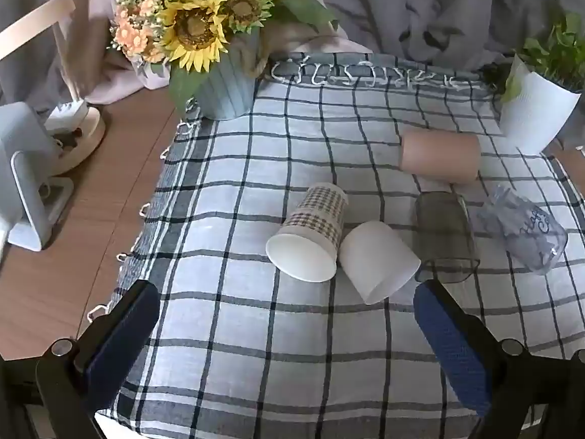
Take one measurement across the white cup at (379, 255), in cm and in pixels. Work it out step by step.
True size ≈ 6.4 cm
Edge pixels: (350, 280), (401, 238)
Size in pixels = √((401 − 350)² + (280 − 238)²) = 66 px
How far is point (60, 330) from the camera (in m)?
0.288
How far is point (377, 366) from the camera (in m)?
0.262
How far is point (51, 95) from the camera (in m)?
0.593
